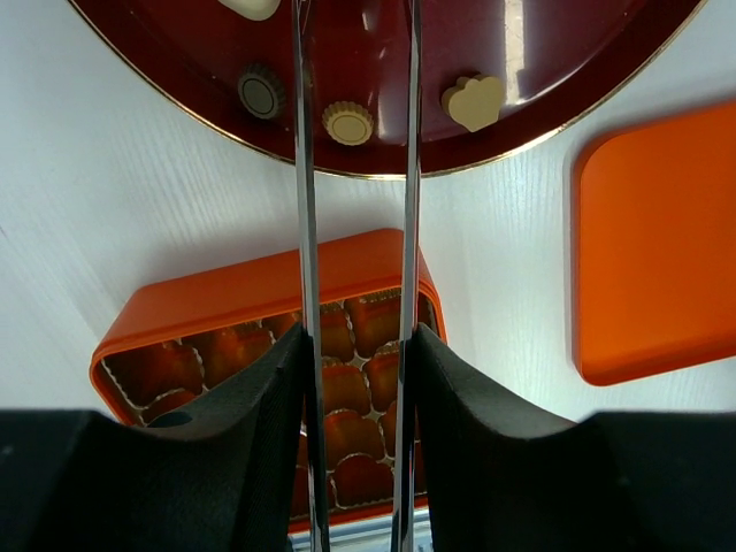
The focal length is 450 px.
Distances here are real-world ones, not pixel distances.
Going straight from pixel (183, 139) to pixel (434, 208) covers 138 millimetres.
Going straight from pixel (350, 158) to pixel (457, 114) covers 54 millimetres.
Going straight from pixel (24, 330) to pixel (429, 294) covers 252 millimetres.
In this image, the depth of pixel (293, 176) is roughly 242 millimetres.
Along the depth axis, pixel (434, 208) lies beyond pixel (429, 294) by 38 millimetres.
